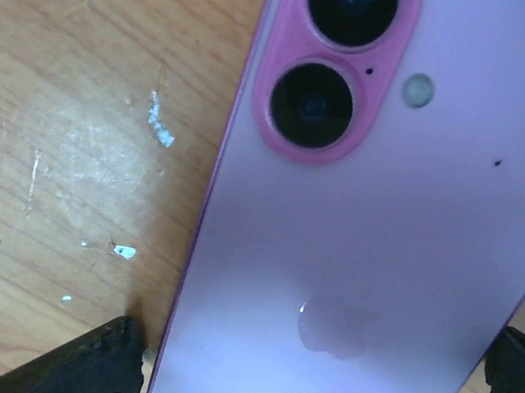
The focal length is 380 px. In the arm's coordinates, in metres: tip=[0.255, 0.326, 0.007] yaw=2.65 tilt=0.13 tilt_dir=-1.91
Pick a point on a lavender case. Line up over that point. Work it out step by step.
Lavender case: pixel (360, 267)
Going straight down, the gripper lands at: (317, 337)
Offset right in the picture ≈ 0.009 m
Offset up in the picture ≈ 0.023 m
Picture right, in the arm's axes = (cos(yaw), sin(yaw)) = (cos(2.65), sin(2.65)) = (-0.882, 0.472)
Picture up, in the arm's axes = (-sin(yaw), cos(yaw)) = (-0.472, -0.882)
Move = offset right * picture right + offset up * picture up = 0.009 * (-0.882, 0.472) + 0.023 * (-0.472, -0.882) = (-0.019, -0.016) m
Target = tip + move = (0.255, 0.326) + (-0.019, -0.016) = (0.236, 0.310) m
Length of the move = sqrt((-0.019)^2 + (-0.016)^2) = 0.025 m
Lined up before moving (within 0.02 m)? 0.025 >= 0.02, so no
